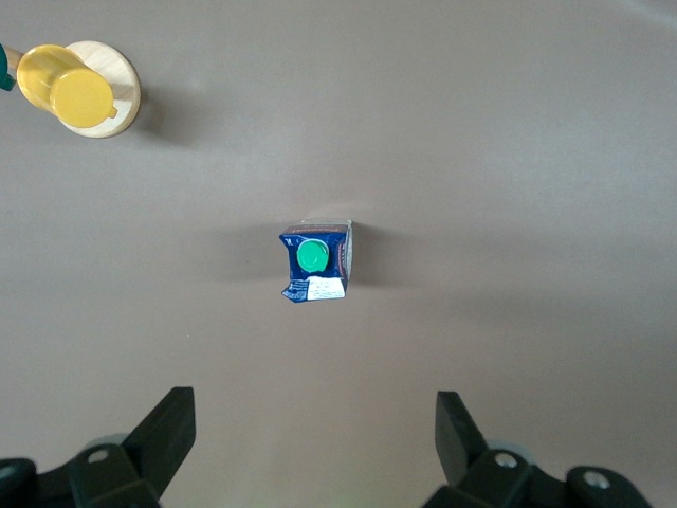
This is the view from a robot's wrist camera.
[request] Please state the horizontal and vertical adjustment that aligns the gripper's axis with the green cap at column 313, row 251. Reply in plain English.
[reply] Move the gripper 1.9 cm to the left and 4.7 cm up.
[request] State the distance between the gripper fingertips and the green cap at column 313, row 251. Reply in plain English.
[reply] 26.4 cm away.
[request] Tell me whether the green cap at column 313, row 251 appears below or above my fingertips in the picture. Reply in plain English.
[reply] In the picture, the green cap at column 313, row 251 is above the fingertips.
